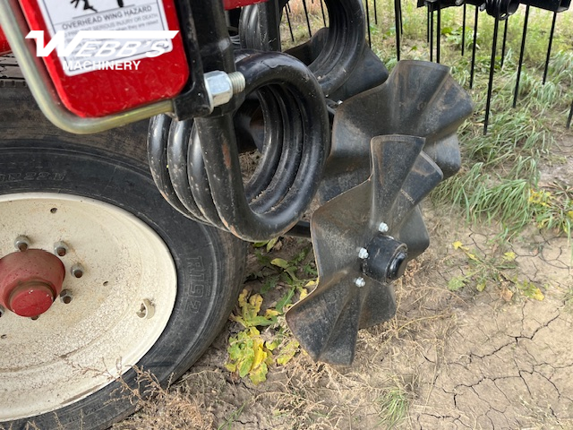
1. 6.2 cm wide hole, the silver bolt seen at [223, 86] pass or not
Yes
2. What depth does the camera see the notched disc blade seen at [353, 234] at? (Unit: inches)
Roughly 56.2 in
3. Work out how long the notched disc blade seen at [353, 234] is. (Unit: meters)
Roughly 0.433 m
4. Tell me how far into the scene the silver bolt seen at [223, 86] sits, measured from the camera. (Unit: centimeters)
Roughly 99.7 cm
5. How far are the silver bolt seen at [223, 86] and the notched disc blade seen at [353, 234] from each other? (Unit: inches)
Roughly 20.0 in
